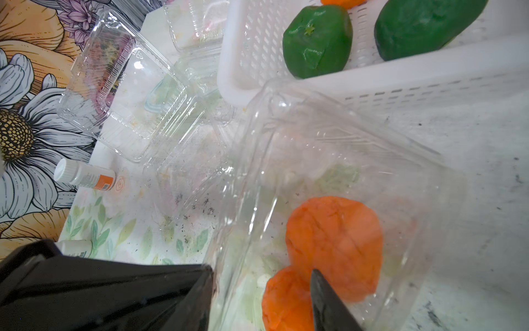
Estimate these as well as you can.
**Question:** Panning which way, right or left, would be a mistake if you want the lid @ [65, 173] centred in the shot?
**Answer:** Right

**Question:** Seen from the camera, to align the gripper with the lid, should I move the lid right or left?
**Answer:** Right

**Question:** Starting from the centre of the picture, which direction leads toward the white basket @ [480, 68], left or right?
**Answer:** Right

